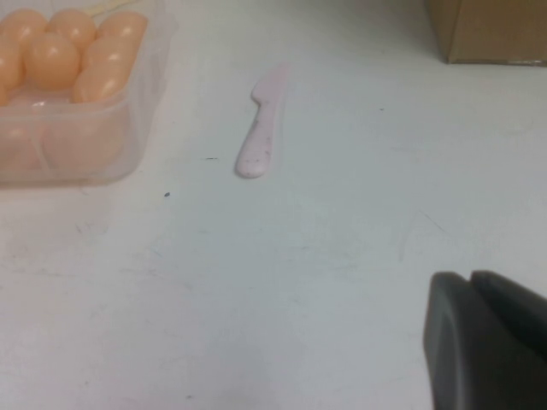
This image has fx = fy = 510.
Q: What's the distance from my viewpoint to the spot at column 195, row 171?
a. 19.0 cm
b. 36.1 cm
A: b.
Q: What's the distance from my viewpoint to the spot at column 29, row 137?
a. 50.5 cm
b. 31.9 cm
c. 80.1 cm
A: b.
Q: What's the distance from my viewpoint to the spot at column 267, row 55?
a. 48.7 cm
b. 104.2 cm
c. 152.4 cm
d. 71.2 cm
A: a.
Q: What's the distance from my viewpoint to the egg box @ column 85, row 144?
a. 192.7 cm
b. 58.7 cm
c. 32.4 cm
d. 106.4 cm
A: c.
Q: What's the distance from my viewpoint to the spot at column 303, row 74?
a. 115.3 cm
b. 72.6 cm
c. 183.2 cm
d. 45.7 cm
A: d.
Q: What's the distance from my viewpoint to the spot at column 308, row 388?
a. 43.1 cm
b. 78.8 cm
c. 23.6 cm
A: c.
